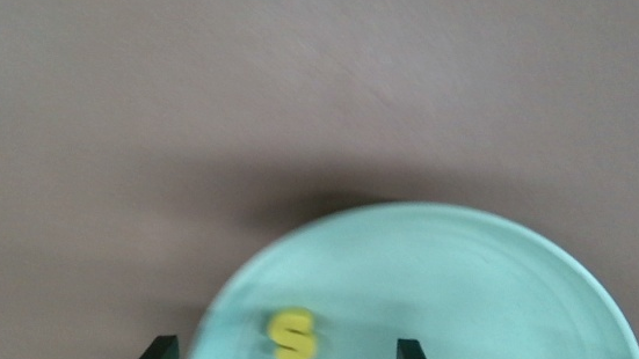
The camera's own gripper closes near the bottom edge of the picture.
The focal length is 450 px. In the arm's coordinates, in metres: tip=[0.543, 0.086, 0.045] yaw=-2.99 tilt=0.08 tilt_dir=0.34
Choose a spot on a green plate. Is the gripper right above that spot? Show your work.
Green plate: at (503, 307)
Spot straight below the gripper: (303, 310)
Error right in the picture ≈ 0.090 m
Error up in the picture ≈ 0.001 m
Picture right, in the arm's axes = (cos(yaw), sin(yaw)) = (cos(-2.99), sin(-2.99)) = (-0.989, -0.151)
Picture up, in the arm's axes = (-sin(yaw), cos(yaw)) = (0.151, -0.989)
Move = error right * picture right + error up * picture up = 0.090 * (-0.989, -0.151) + 0.001 * (0.151, -0.989) = (-0.089, -0.015) m
Target = tip + move = (0.543, 0.086) + (-0.089, -0.015) = (0.454, 0.071) m
Length of the move = sqrt((-0.089)^2 + (-0.015)^2) = 0.090 m
Lined up (within 0.02 m)? 0.090 >= 0.02, so no
